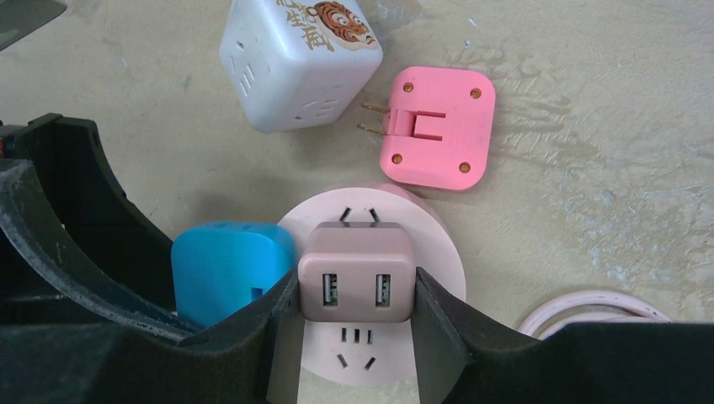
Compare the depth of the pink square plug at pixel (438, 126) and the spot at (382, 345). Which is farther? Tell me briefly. Looks like the pink square plug at pixel (438, 126).
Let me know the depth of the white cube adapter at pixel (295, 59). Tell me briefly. Somewhere near 14.9 centimeters.
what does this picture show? it shows a gripper holding a small pink usb charger over a round power outlet, with a few other plugs and blocks nearby.
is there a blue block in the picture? yes, there's a blue one.
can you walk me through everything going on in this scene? a dark gripper is holding a dusty-pink block with two usb ports over a round, pale power outlet. around it on a greyish surface are a bright pink plug with metal prongs, a blue block and a white cube with a cartoon on top. there's also a pale loop of cable off to the right and a curved black object on the left.
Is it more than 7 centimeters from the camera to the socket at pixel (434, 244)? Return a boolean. true
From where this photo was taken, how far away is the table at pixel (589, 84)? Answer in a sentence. It's about 19.6 centimeters away.
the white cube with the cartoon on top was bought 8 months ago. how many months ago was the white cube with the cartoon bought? it was bought 8 months ago.
